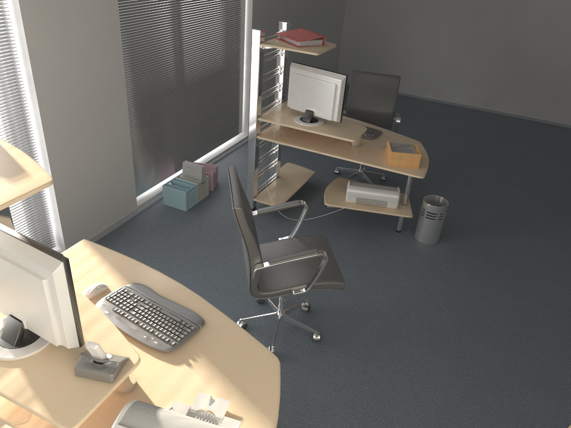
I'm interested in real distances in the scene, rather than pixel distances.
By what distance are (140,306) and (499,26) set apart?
22.3 feet

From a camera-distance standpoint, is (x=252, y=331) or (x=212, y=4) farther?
(x=212, y=4)

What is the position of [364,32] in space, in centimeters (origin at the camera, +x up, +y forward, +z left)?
(288, 783, -125)

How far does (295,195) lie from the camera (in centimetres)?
480

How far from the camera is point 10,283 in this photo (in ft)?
5.55

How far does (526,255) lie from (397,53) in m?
4.61

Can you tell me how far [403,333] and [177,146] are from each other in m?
2.74

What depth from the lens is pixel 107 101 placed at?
3631mm

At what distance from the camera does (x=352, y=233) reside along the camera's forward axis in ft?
14.0

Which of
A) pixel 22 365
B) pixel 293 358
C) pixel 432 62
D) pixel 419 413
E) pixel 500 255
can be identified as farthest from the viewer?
pixel 432 62

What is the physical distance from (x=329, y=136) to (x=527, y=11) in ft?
14.6

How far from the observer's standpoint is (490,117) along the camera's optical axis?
288 inches

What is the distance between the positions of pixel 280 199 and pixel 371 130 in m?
1.01

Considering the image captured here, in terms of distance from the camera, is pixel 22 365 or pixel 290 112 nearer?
pixel 22 365

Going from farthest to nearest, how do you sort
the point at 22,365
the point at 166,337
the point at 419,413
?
the point at 419,413 > the point at 166,337 > the point at 22,365

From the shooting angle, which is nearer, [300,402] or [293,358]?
[300,402]

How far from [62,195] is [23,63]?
3.01 feet

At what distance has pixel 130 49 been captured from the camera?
12.5 feet

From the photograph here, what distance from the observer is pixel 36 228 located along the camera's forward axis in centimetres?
343

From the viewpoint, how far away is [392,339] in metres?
3.20

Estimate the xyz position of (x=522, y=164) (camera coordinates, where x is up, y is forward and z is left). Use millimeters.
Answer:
(592, 5867, -2808)

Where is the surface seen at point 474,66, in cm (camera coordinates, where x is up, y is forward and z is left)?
(221, 737, -281)

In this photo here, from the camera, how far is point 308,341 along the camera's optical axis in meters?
3.13
